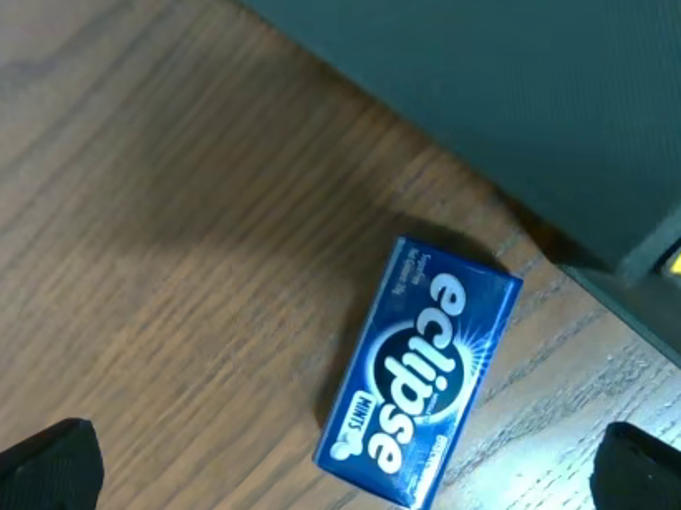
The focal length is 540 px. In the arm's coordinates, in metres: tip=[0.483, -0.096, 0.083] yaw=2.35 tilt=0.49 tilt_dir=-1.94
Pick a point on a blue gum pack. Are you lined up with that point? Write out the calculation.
Blue gum pack: pixel (416, 394)
Going straight down, the gripper lands at: (385, 368)
Gap right in the image ≈ 0.009 m
Gap up in the image ≈ -0.006 m
Image right, in the arm's axes = (cos(yaw), sin(yaw)) = (cos(2.35), sin(2.35)) = (-0.703, 0.711)
Image up, in the arm's axes = (-sin(yaw), cos(yaw)) = (-0.711, -0.703)
Move = gap right · image right + gap up · image up = 0.009 · (-0.703, 0.711) + (-0.006) · (-0.711, -0.703) = (-0.002, 0.011) m
Goal = tip + move = (0.483, -0.096) + (-0.002, 0.011) = (0.481, -0.085) m
Distance to move = √((-0.002)² + 0.011²) = 0.011 m
Lined up (within 0.02 m)? 0.011 < 0.02, so yes
